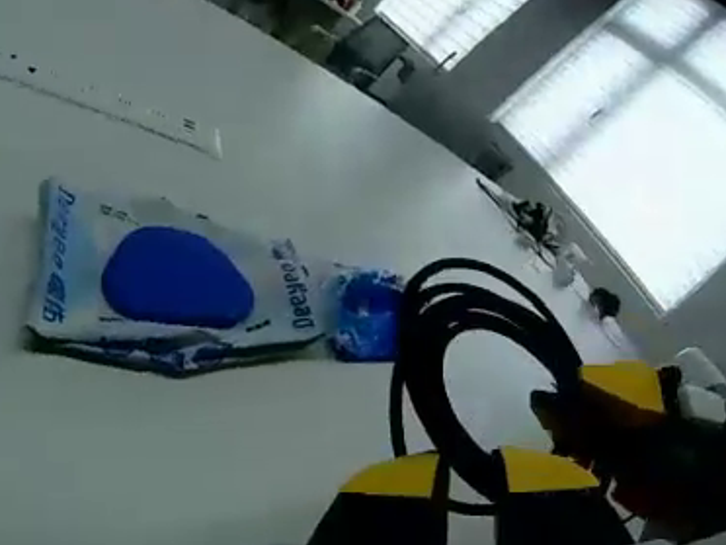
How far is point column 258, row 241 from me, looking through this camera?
Somewhere near 32.7 cm.
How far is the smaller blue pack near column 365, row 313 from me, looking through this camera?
Somewhere near 37.4 cm.
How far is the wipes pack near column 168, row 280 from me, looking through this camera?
Somewhere near 24.6 cm.
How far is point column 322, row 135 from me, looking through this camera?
Somewhere near 64.9 cm.
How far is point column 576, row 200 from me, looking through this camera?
Somewhere near 214.7 cm.
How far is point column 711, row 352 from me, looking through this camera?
Somewhere near 147.7 cm.
